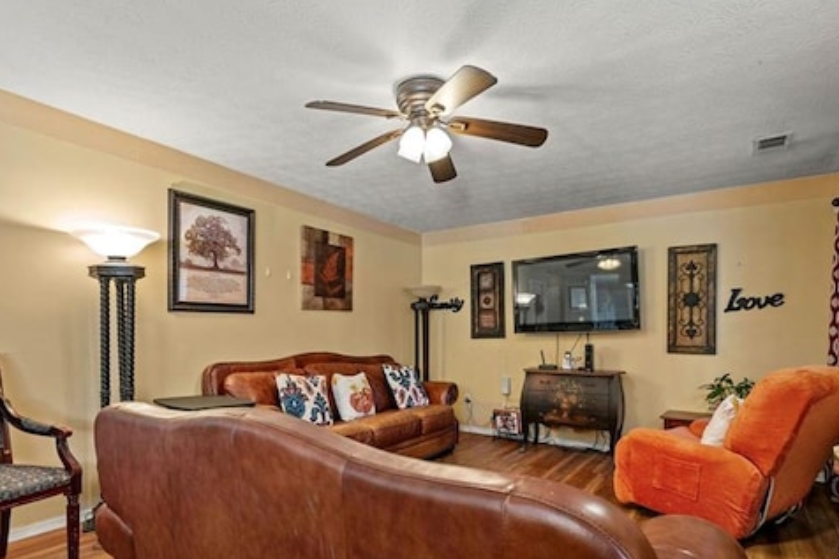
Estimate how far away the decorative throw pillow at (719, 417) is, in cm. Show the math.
Endpoints: (733, 395), (709, 445)
Actual size ≈ 32.1 cm
Size in the image = √((733 - 709)² + (445 - 395)²) = 55 px
Focal length ≈ 470 px
Distance from the camera = focal length · actual size / size in the image = 470 · 32.1 / 55 = 274.3 cm
